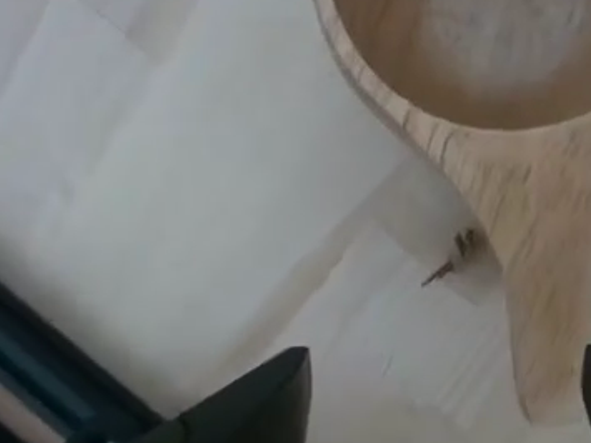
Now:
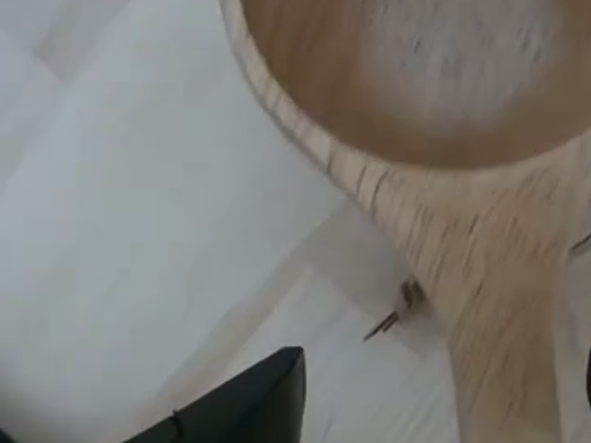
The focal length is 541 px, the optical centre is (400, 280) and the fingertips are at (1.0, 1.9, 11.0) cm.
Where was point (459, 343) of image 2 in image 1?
[512, 277]
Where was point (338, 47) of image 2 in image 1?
[402, 21]
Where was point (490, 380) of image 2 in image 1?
[538, 312]
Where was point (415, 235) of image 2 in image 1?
[476, 184]
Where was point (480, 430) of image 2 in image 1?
[529, 352]
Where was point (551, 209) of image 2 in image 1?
out of view
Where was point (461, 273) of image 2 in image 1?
[516, 216]
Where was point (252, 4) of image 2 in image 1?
out of view
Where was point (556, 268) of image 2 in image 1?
out of view
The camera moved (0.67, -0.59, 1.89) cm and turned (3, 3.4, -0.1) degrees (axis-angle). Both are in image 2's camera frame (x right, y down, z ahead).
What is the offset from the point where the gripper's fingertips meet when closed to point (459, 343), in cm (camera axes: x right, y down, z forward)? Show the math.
Same point in image 1: (512, 277)
Lens distortion: small
Corrected for the turn = (512, 277) rotated by (-3, -3.4, 0.1) degrees = (479, 305)
Parallax in y = 305 − 343 = -38 px
Pixels from centre = 305 − 280 = 25 px
Depth = (focal length × move down − pixels from centre × move ahead) ÷ parallax = (541 × (-0.59) − 25 × 1.89) ÷ (-38) = (-319.19 − 47.25) ÷ (-38) = -366.44 ÷ (-38) = 9.6 cm
Right of the camera = (x − centre x) × depth ÷ focal length = (459 − 400) × 9.6 ÷ 541 = 1.0 cm
Down from the camera = (y − centre y) × depth ÷ focal length = (343 − 280) × 9.6 ÷ 541 = 1.1 cm
Offset = (right, down, depth) − fingertips = (1.0, 1.1, 9.6) − (1.0, 1.9, 11.0) = (0.0, -0.8, -1.4) cm
If I closed now, would that point be between the fingertips? maybe
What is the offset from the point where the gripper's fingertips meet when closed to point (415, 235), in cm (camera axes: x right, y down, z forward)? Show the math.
Same point in image 1: (476, 184)
Lens distortion: small
Corrected for the turn = (476, 184) rotated by (-3, -3.4, 0.1) degrees = (443, 214)
Parallax in x = 443 − 415 = 28 px
Pixels from centre = 443 − 400 = 43 px
Depth = (focal length × move right − pixels from centre × move ahead) ÷ parallax = (541 × 0.67 − 43 × 1.89) ÷ 28 = (362.47 − 81.27) ÷ 28 = 281.2 ÷ 28 = 10.0 cm
Right of the camera = (x − centre x) × depth ÷ focal length = (415 − 400) × 10.0 ÷ 541 = 0.3 cm
Down from the camera = (y − centre y) × depth ÷ focal length = (235 − 280) × 10.0 ÷ 541 = -0.8 cm
Offset = (right, down, depth) − fingertips = (0.3, -0.8, 10.0) − (1.0, 1.9, 11.0) = (-0.7, -2.7, -1.0) cm
If I closed now, would that point be between the fingertips? no
